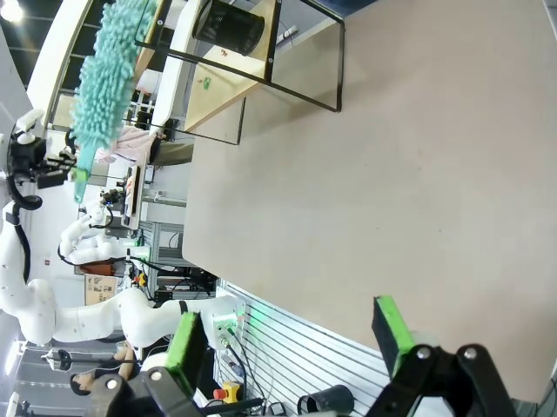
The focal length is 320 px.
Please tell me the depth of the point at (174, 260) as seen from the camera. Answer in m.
About 2.441 m
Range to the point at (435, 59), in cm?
About 37.1 cm
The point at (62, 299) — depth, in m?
About 4.904 m
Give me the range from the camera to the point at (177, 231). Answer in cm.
About 291.0 cm
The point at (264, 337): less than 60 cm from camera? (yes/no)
No
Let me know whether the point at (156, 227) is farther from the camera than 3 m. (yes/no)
No
